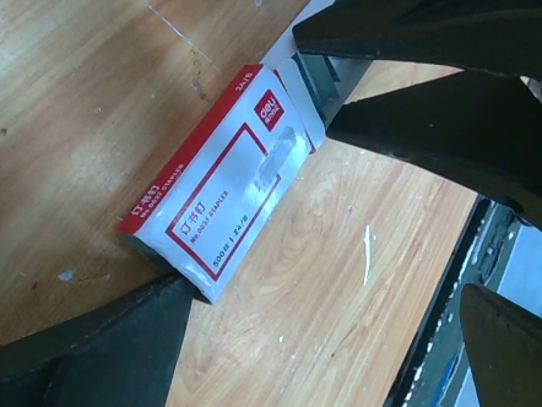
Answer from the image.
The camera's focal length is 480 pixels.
The nearer to the camera, of point (x=385, y=359) and point (x=33, y=10), is point (x=33, y=10).
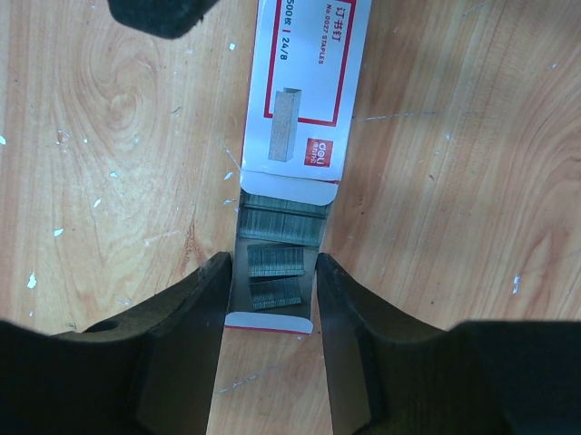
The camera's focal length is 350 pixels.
The nearer to the camera, of point (x=313, y=321) and point (x=56, y=137), is point (x=56, y=137).
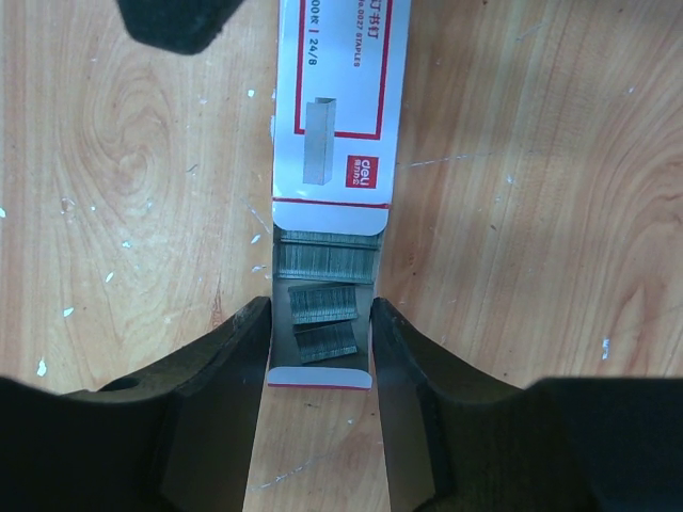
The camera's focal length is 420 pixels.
The nearer to the camera, of point (x=80, y=113) and point (x=486, y=309), is point (x=80, y=113).
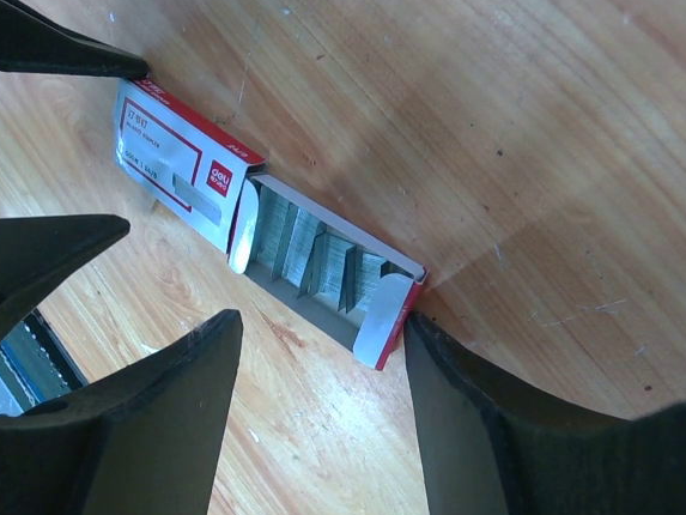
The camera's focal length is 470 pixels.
The nearer to the camera, of point (x=47, y=188) and point (x=165, y=155), is point (x=165, y=155).
